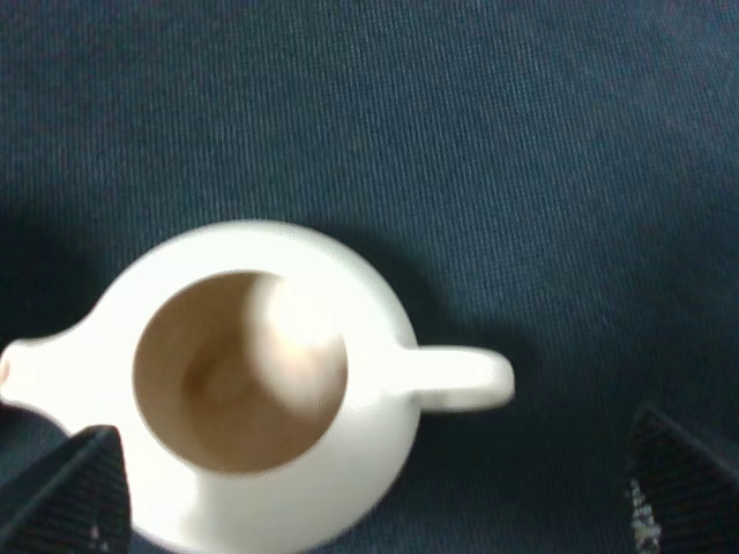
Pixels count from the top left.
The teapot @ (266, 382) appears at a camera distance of 0.186 m.
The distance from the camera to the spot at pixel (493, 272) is 0.216 m.
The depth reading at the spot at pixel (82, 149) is 0.221 m.
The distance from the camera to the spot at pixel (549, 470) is 0.202 m.
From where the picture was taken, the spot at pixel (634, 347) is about 0.212 m away.
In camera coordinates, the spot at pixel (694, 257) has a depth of 0.221 m.
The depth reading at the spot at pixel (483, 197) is 0.223 m.
